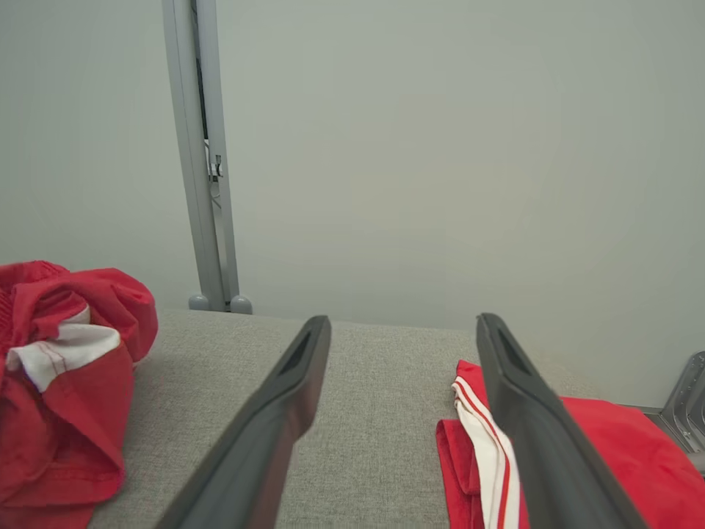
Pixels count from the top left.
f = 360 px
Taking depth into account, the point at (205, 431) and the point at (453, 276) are 49.8 centimeters apart.
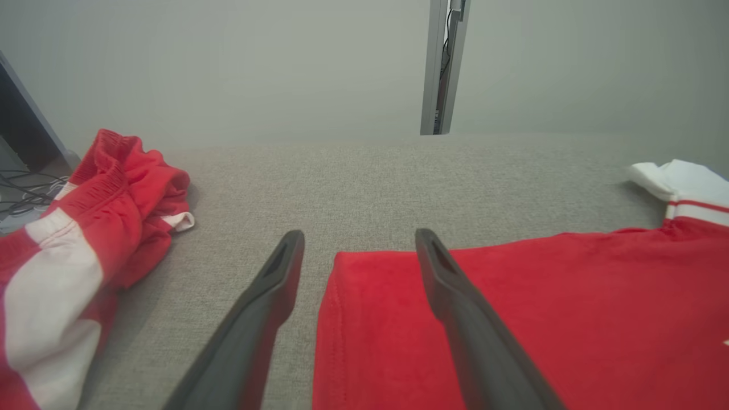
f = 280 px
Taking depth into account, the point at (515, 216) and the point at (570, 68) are 53.5 centimeters apart.
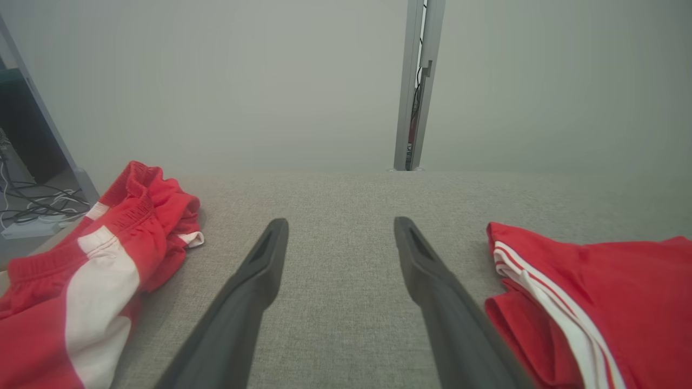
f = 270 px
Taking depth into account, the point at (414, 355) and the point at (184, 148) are 76.7 centimeters apart.
